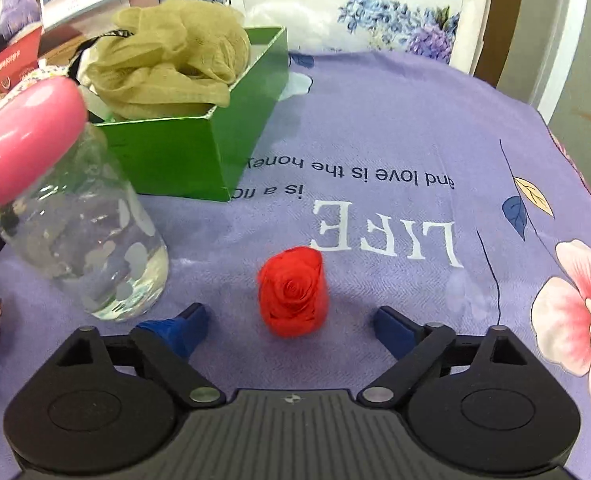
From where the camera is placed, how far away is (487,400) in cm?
4.7

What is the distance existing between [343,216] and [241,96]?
104 mm

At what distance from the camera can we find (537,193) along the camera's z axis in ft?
0.668

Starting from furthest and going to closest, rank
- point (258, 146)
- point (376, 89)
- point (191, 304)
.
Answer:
point (376, 89), point (258, 146), point (191, 304)

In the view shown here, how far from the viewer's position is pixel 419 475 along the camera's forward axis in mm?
33

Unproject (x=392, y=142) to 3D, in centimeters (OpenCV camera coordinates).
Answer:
(8.2, -8.2, 23.1)

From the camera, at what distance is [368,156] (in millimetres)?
220

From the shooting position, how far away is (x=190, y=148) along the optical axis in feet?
0.528

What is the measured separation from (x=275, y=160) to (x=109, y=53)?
143 mm

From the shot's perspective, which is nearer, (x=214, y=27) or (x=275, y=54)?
(x=214, y=27)

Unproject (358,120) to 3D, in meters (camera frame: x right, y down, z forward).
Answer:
(0.058, -0.110, 0.252)

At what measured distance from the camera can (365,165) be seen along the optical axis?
0.701 feet

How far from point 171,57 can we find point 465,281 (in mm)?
214

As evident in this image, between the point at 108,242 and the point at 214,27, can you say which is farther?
the point at 214,27

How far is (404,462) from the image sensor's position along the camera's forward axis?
1.44 inches

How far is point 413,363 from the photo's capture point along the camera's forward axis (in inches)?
2.69

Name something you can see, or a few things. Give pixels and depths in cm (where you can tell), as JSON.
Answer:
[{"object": "green box", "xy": [174, 152], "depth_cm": 16.4}, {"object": "red fabric rose", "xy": [293, 291], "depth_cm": 12.6}, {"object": "olive bath pouf", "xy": [166, 70], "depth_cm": 12.9}, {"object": "pink lid", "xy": [32, 141]}]

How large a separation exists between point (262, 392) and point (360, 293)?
0.339 ft
